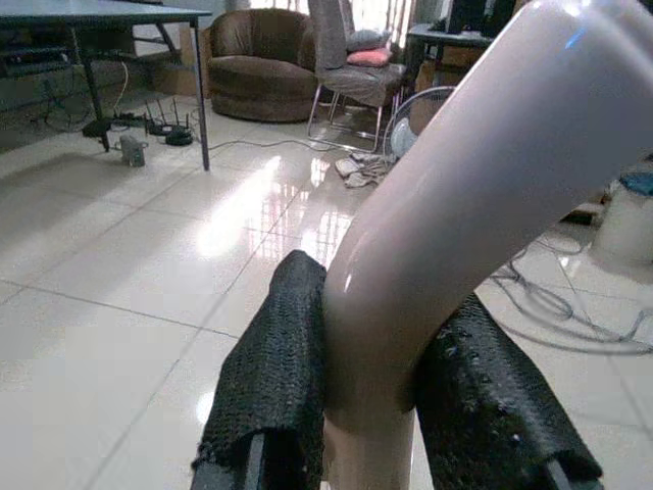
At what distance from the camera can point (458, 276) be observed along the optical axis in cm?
6.3

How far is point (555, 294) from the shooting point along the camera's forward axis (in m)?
1.22

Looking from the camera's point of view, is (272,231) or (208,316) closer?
(208,316)

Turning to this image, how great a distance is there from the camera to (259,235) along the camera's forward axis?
137.1 cm

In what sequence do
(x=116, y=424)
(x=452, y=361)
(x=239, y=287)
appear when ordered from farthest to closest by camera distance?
1. (x=239, y=287)
2. (x=116, y=424)
3. (x=452, y=361)

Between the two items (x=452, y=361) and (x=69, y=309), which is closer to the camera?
(x=452, y=361)

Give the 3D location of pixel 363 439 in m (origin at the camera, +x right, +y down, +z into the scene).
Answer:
(0.008, 0.040, 0.083)

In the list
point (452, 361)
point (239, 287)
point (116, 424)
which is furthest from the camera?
point (239, 287)

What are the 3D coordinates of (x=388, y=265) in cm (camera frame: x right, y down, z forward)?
(1.0, 0.4, 6.5)

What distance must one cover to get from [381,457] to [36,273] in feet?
4.23

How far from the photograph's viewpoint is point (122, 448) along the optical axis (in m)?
0.72

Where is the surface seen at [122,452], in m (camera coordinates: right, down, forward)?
(-0.353, 0.367, 0.719)

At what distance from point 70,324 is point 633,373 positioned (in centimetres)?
132.4

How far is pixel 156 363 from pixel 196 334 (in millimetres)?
111

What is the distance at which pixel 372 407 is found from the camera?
7.7 cm

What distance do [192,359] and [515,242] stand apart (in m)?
0.93

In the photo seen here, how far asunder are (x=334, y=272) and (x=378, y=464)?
0.04 metres

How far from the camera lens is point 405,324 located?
0.07 meters

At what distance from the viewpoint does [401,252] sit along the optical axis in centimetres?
6.4

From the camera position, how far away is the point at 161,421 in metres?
0.77

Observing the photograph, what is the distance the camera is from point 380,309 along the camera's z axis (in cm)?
6.6

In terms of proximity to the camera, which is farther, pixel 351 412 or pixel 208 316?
pixel 208 316
